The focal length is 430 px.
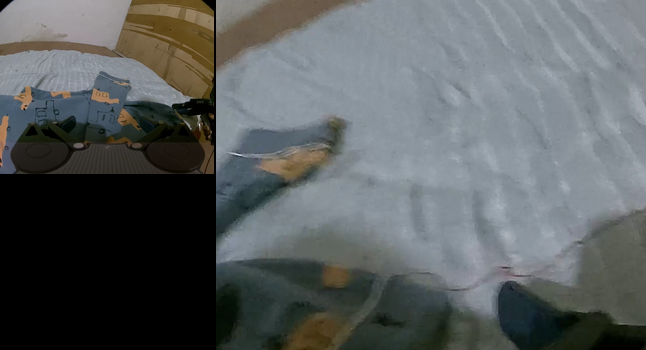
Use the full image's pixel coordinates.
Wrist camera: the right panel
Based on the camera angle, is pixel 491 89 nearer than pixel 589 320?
No

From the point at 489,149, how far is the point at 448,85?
9.7 centimetres

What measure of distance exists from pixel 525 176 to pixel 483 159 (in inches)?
1.29

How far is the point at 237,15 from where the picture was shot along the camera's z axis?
1349 mm

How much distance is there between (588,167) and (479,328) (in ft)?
0.306

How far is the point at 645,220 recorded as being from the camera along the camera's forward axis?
0.167m

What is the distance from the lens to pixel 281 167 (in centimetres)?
33.4

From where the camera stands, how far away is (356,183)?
0.282m

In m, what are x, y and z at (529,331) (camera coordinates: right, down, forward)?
(0.028, 0.043, 0.111)

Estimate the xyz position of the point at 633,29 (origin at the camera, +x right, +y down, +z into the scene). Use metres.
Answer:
(0.146, -0.101, 0.266)

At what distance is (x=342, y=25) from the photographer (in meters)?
0.518

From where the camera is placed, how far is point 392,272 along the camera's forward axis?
8.33 inches

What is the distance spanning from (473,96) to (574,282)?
16.8cm

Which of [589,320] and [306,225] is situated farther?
[306,225]

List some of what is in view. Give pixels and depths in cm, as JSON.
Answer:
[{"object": "pants", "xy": [226, 201], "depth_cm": 30.9}]

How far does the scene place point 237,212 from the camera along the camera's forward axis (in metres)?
0.309

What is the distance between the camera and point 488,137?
0.846 ft

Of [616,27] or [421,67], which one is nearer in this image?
[616,27]
